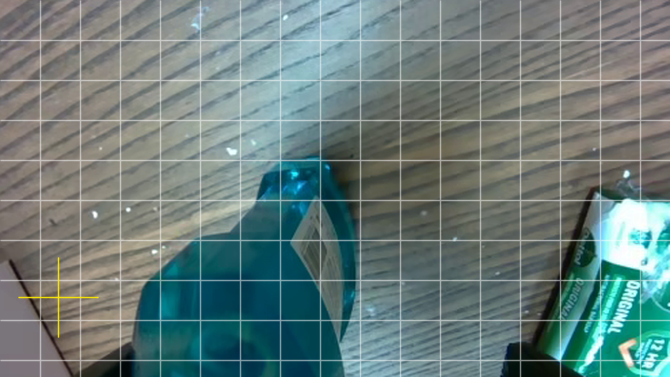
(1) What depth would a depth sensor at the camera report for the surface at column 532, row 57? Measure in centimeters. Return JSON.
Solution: {"result_cm": 18.1}
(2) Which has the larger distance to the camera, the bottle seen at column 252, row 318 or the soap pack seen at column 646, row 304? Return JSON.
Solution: {"result": "soap pack"}
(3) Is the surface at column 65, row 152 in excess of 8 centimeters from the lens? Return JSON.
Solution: {"result": true}
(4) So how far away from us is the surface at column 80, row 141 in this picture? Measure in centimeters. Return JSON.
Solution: {"result_cm": 20.0}
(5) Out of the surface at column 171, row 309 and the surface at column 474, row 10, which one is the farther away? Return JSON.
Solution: {"result": "surface at column 474, row 10"}
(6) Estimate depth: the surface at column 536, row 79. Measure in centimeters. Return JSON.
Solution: {"result_cm": 18.3}
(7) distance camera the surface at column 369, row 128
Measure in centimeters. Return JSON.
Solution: {"result_cm": 19.1}
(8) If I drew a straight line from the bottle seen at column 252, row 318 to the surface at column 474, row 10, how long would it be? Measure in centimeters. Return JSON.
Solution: {"result_cm": 15.7}
